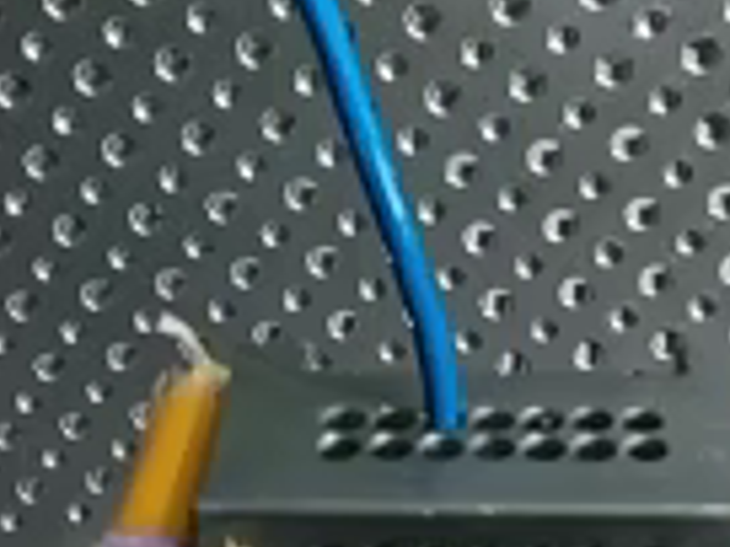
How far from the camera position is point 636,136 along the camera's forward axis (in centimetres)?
37.6

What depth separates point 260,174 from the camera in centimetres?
39.0

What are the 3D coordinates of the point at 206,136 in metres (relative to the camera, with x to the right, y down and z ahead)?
(-0.038, -0.033, 0.389)

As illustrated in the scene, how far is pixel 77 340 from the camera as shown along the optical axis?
42.5cm

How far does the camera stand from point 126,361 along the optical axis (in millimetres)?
430

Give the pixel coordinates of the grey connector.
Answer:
[512, 544]

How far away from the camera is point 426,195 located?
388mm

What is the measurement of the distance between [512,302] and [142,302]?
0.094m

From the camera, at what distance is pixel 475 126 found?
1.227 ft

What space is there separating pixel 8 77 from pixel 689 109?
0.159m

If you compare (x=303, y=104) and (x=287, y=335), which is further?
(x=287, y=335)

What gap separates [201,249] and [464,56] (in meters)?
0.087

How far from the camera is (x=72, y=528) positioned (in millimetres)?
461

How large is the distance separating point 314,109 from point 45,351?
0.343ft

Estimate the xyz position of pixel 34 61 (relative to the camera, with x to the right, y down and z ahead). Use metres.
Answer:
(-0.076, -0.049, 0.378)

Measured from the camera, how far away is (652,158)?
0.373m
